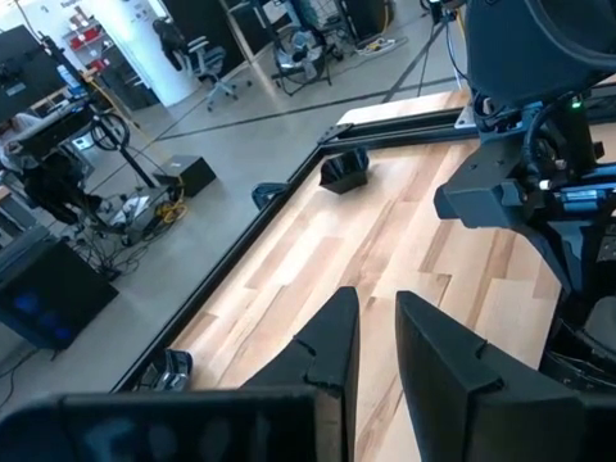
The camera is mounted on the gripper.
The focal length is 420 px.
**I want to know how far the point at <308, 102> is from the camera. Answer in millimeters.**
That's 3804 millimeters.

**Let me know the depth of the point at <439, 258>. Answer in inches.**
Depth: 18.9 inches.

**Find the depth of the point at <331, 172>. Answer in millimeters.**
The point at <331, 172> sits about 691 millimeters away.

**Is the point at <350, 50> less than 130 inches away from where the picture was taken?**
no

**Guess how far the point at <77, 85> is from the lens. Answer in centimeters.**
I'd estimate 288.3 centimeters.

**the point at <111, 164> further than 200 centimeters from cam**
yes

